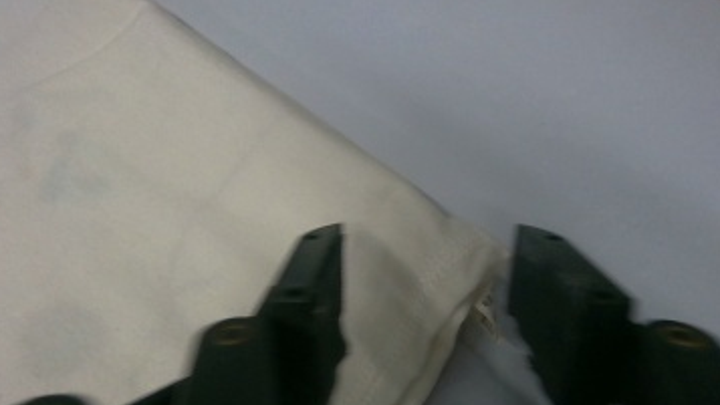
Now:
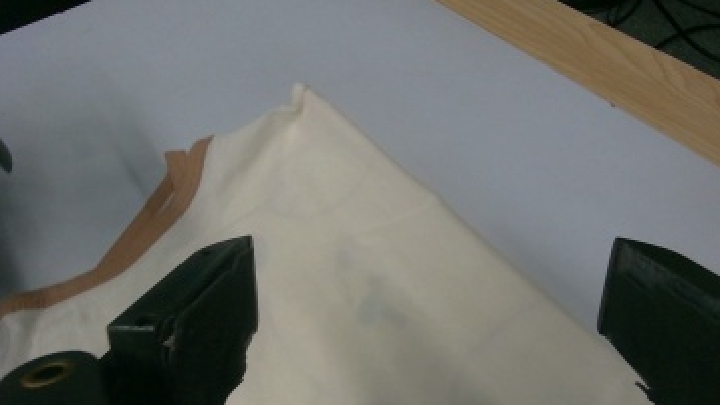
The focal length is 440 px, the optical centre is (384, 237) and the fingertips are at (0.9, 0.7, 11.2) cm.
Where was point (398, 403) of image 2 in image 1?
[85, 299]
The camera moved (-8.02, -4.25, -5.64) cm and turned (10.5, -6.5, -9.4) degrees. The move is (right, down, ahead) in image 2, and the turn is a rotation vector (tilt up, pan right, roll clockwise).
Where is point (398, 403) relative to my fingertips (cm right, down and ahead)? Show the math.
Same point in image 1: (85, 299)
Lens distortion: small
Corrected for the turn = (85, 299) rotated by (-10.5, 6.5, 9.4) degrees = (133, 332)
Parallax in x = 133 - 398 = -265 px
Pixels from centre = 133 - 384 = -251 px
Depth = (focal length * move right - pixels from centre * move ahead) / parallax = (440 * (-8.02) - (-251) * (-5.64)) / (-265) = (-3528.8 - 1415.64) / (-265) = -4944.44 / (-265) = 18.7 cm
Right of the camera = (x - centre x) * depth / focal length = (398 - 384) * 18.7 / 440 = 0.6 cm
Down from the camera = (y - centre y) * depth / focal length = (403 - 237) * 18.7 / 440 = 7.1 cm
Offset = (right, down, depth) - fingertips = (0.6, 7.1, 18.7) - (0.9, 0.7, 11.2) = (-0.3, 6.4, 7.5) cm
Between the fingers? no
